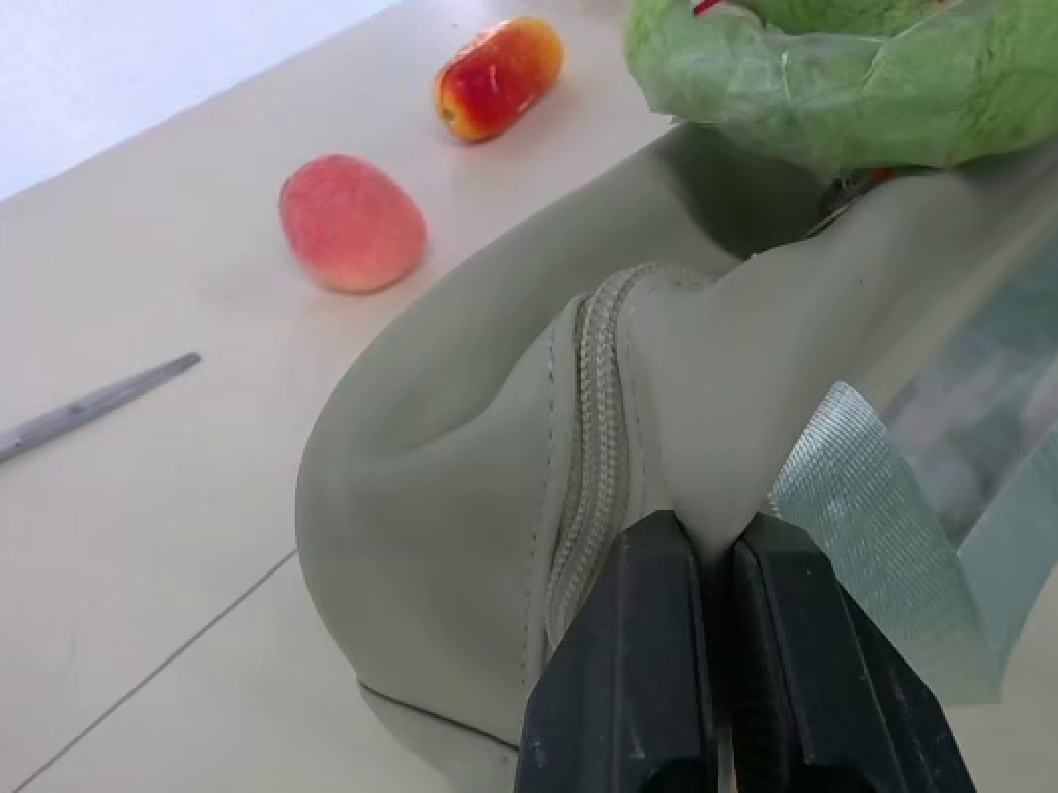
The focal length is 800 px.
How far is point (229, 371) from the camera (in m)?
0.355
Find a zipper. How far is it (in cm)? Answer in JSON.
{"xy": [587, 456], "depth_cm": 10.5}
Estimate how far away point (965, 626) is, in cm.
13.9
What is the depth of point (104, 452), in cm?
33.0
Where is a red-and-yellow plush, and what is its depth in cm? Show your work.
Pixel: (496, 71)
Edge pixels: (469, 45), (527, 107)
Span in pixels = √((527 − 469)² + (107 − 45)²) = 85 px
Actual span ≈ 4.6 cm
Distance from the camera = focal length × actual span ÷ span in pixels = 800 × 4.6 ÷ 85 = 43.3 cm
